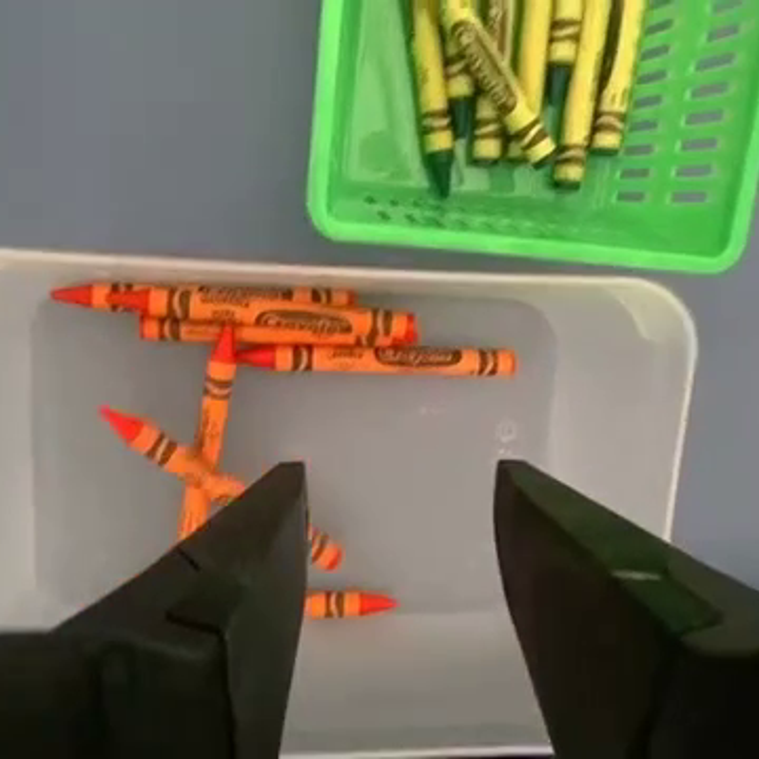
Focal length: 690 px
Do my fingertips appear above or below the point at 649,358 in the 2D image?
In the 2D image, the fingertips are below the point at 649,358.
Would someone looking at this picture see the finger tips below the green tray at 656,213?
Yes.
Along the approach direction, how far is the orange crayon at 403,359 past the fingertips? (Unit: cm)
Around 10.7cm forward.
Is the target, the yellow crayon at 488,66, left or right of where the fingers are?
Right, that's it.
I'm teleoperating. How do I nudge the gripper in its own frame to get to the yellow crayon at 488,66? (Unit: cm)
Shift 3.1cm to the right, 7.0cm up and 11.9cm forward.
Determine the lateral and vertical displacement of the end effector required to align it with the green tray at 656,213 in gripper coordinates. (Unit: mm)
In the gripper frame, pointing the fingers straight at the green tray at 656,213 calls for a shift of 78mm to the right and 31mm up.
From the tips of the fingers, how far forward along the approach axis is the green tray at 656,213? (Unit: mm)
Approx. 100mm.
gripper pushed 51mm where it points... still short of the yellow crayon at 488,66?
Yes
